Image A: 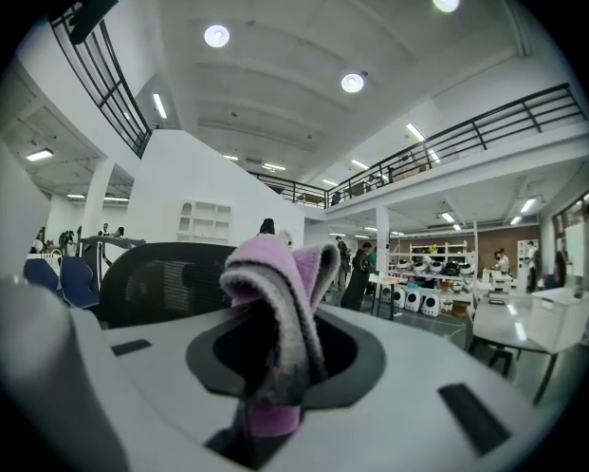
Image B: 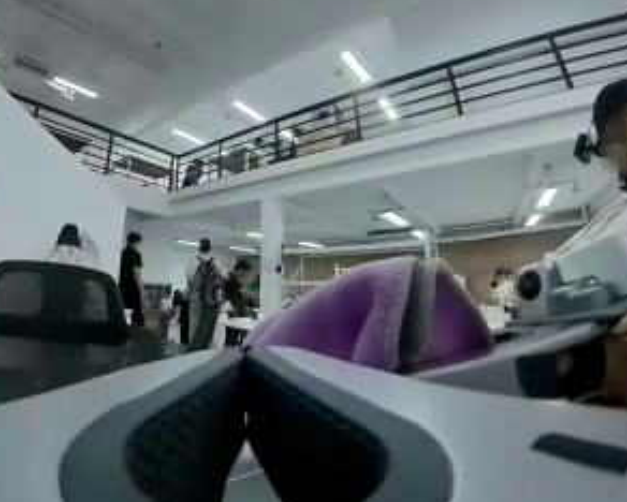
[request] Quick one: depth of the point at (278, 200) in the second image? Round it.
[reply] Approximately 15 feet.
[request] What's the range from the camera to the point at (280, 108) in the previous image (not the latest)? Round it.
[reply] Approximately 14 feet.
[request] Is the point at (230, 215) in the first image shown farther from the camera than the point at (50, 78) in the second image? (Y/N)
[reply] N.
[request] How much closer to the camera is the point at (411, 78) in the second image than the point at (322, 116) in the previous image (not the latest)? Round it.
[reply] 2 feet.
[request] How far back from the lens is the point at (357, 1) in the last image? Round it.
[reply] Approximately 14 feet.
